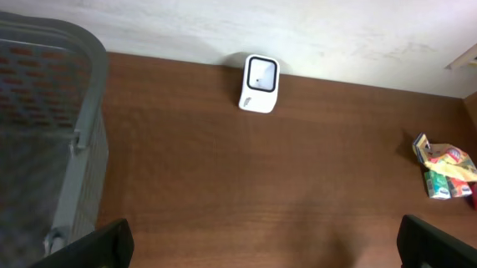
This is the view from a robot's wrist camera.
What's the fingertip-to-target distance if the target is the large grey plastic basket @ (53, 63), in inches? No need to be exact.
Looks like 17 in.
